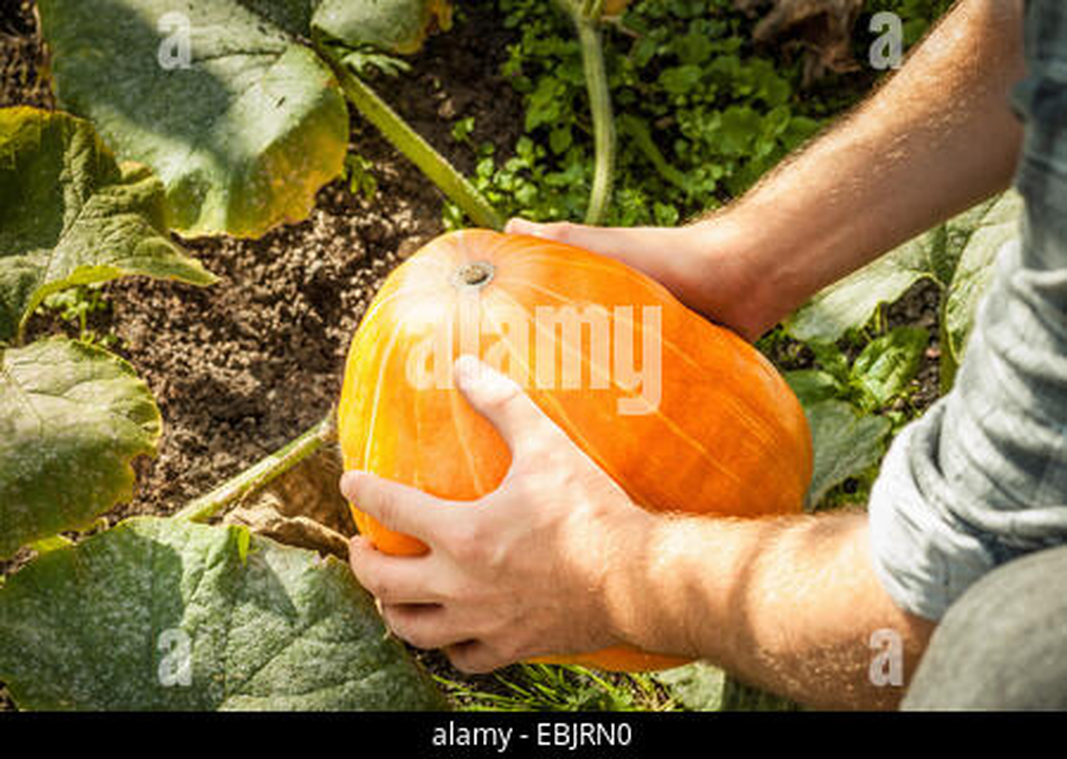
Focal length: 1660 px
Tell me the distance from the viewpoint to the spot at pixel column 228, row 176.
100.1 cm
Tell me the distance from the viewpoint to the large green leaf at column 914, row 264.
99.7 cm
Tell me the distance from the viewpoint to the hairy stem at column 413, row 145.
108.4 cm
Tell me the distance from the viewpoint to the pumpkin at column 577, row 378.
82.2 cm
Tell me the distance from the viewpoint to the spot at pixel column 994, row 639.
58.2 cm
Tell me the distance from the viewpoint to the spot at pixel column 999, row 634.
58.3 cm
